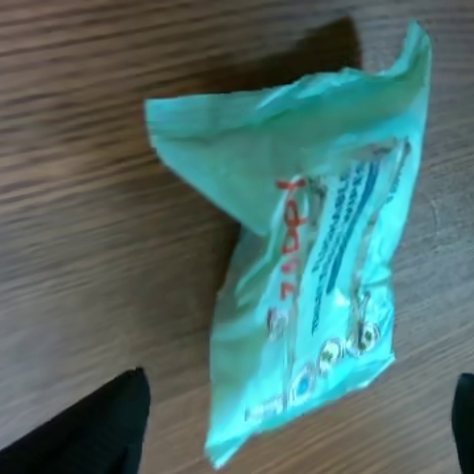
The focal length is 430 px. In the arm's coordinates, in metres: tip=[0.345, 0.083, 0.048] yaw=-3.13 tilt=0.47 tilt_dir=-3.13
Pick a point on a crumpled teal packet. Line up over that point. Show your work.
Crumpled teal packet: pixel (304, 263)
Going straight down, the gripper lands at: (266, 341)
Error right in the image: about 0.010 m
Error up in the image: about 0.022 m
Image right, in the arm's axes = (cos(yaw), sin(yaw)) = (cos(-3.13), sin(-3.13)) = (-1.000, -0.012)
Image up, in the arm's axes = (-sin(yaw), cos(yaw)) = (0.012, -1.000)
Move = error right * image right + error up * image up = 0.010 * (-1.000, -0.012) + 0.022 * (0.012, -1.000) = (-0.010, -0.022) m
New position = tip + move = (0.345, 0.083) + (-0.010, -0.022) = (0.335, 0.061) m
Distance to move = sqrt((-0.010)^2 + (-0.022)^2) = 0.024 m
Lined up to begin with (within 0.02 m)? 0.024 >= 0.02, so no
